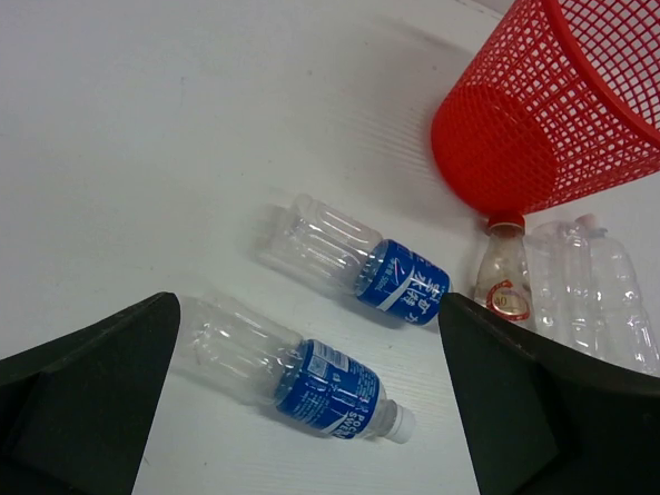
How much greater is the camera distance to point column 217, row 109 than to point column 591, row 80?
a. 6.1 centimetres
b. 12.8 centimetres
b
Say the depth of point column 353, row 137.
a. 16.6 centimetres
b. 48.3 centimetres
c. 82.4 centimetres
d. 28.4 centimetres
b
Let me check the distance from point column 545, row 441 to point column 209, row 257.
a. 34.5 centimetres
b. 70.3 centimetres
a
